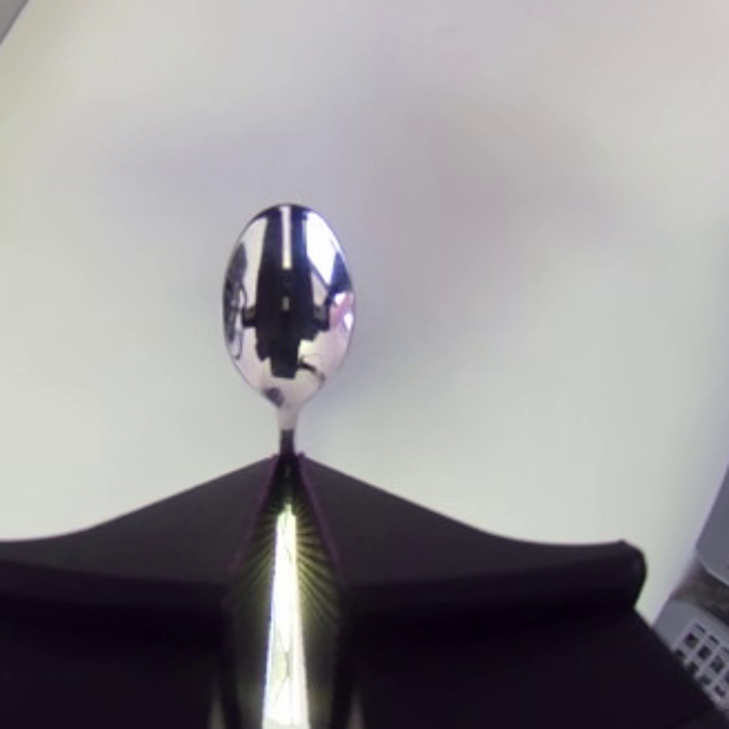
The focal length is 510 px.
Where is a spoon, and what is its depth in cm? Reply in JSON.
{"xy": [285, 274], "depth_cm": 10.3}
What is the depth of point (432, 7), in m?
0.135
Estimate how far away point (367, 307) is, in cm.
13.6
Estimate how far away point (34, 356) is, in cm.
14.2
